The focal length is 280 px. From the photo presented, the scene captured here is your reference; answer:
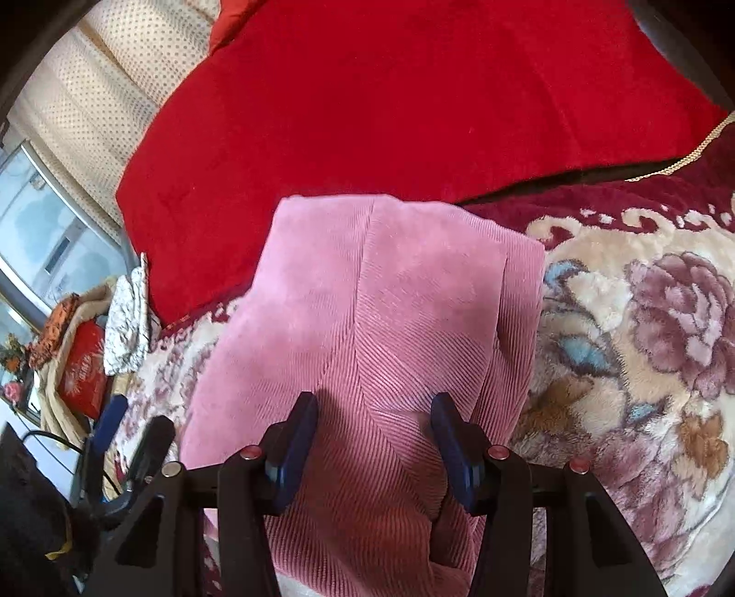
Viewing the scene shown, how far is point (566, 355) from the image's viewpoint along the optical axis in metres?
0.148

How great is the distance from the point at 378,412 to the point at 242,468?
0.060 metres

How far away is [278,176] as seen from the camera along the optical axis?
1.239ft

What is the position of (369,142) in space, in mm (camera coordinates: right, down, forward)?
(-5, -233, 310)

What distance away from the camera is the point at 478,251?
139 mm

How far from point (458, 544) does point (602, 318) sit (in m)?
0.164

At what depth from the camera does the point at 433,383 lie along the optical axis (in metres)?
0.112

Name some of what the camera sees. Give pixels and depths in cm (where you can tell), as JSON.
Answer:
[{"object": "pink cloth", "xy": [391, 285], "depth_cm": 13.8}, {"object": "red quilt", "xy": [391, 92], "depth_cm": 26.8}, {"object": "flower blanket", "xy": [643, 322]}]

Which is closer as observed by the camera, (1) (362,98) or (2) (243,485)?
(2) (243,485)

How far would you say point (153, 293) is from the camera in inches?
25.40

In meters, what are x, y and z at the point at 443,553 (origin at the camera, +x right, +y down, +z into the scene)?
(0.028, 0.092, 0.082)

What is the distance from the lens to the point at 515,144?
0.792 ft

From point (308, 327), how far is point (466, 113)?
30.2 centimetres

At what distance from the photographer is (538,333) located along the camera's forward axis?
0.166 meters

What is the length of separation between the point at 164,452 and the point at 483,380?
6.79 inches

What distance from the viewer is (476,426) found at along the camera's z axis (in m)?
0.087

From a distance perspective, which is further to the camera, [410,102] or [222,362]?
[410,102]

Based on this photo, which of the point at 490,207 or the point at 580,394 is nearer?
the point at 580,394
